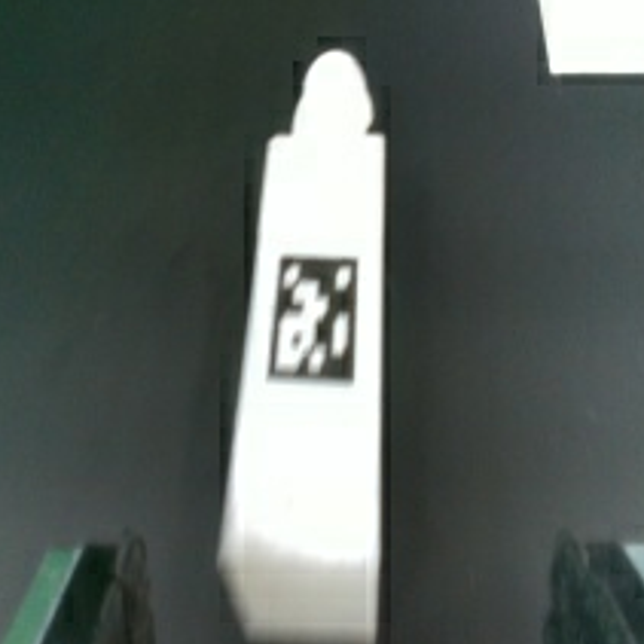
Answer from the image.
Query: What depth does the camera see point x=593, y=315 at? Use a full sentence.
Result: Point x=593, y=315 appears at a camera distance of 13.8 cm.
Query: Tell me which of point x=68, y=453 and the white leg sits nearer to the lens. Use a full sentence.
Result: Of the two, point x=68, y=453 and the white leg, the one nearest the camera is the white leg.
